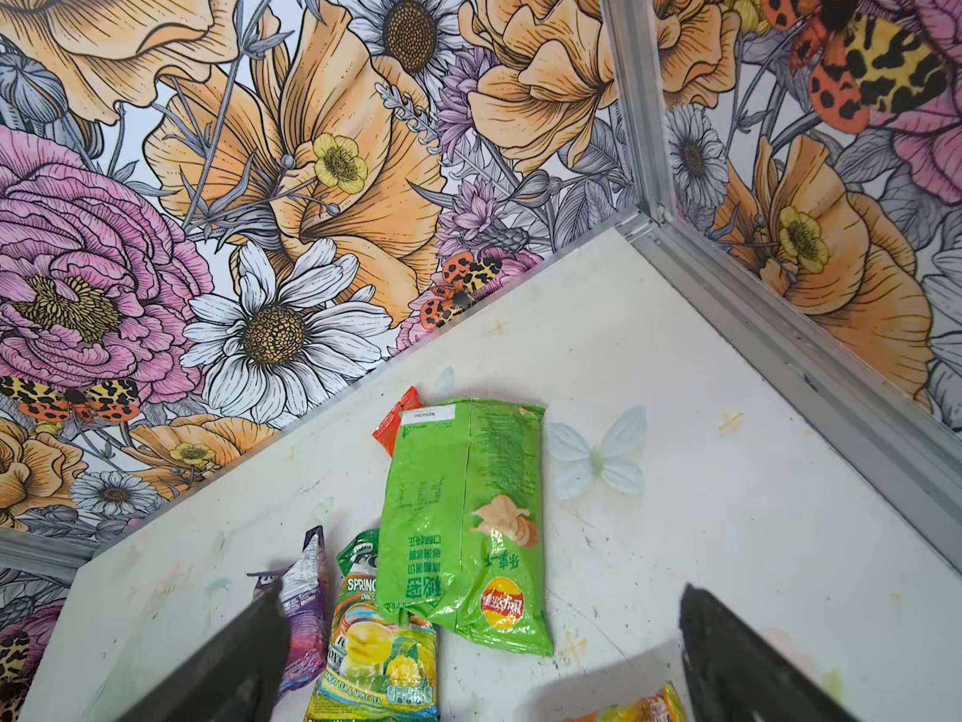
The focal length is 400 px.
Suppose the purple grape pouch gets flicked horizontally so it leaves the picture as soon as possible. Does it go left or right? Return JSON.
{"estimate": "left"}
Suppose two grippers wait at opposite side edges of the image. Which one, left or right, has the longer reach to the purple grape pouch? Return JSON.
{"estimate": "right"}
